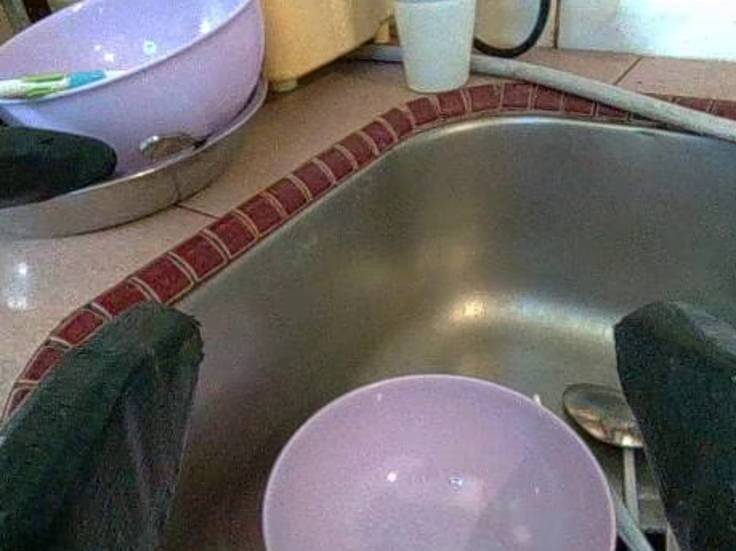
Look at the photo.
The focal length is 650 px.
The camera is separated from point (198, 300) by 26cm.
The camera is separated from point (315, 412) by 33cm.
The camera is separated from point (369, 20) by 41cm.
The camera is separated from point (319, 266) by 32cm.
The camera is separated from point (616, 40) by 40cm.
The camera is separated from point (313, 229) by 31cm.
